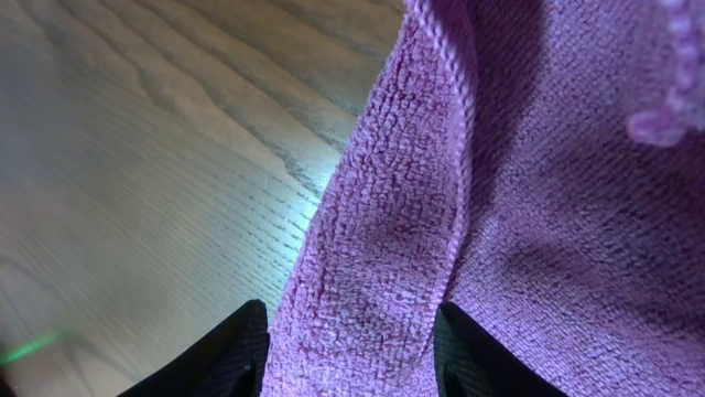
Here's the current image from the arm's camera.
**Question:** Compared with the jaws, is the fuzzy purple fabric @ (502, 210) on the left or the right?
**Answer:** Right

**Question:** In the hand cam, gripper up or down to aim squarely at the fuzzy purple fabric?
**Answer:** Up

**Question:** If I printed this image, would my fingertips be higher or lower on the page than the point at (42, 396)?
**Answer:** Higher

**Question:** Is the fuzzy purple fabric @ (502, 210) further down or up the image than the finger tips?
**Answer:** Up

